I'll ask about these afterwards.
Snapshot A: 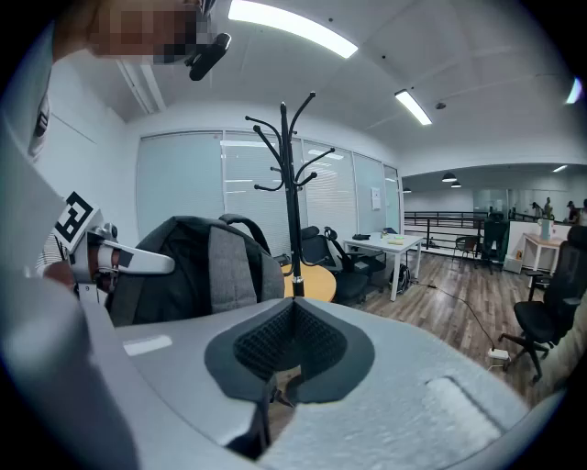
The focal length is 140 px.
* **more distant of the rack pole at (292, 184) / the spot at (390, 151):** spot at (390, 151)
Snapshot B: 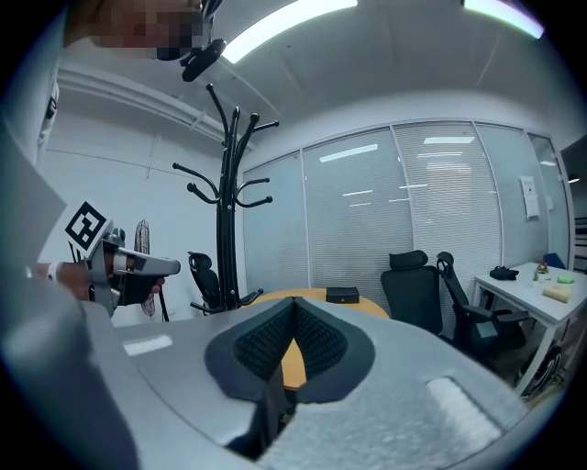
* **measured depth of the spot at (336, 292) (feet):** 3.2
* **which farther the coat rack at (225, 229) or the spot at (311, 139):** spot at (311, 139)
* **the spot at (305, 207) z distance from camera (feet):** 5.1
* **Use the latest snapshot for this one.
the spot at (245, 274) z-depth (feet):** 6.7
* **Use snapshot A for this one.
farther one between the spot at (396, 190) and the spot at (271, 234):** spot at (396, 190)
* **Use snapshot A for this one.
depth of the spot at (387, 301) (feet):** 5.1
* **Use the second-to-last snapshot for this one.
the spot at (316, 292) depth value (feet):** 2.7
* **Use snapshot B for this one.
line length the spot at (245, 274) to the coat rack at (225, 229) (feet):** 6.1
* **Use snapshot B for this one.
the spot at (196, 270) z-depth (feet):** 3.7
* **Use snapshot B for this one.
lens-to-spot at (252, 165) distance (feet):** 6.6
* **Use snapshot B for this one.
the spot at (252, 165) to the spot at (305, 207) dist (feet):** 3.9
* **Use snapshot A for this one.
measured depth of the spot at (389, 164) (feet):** 9.2
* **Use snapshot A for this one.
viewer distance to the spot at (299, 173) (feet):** 1.7
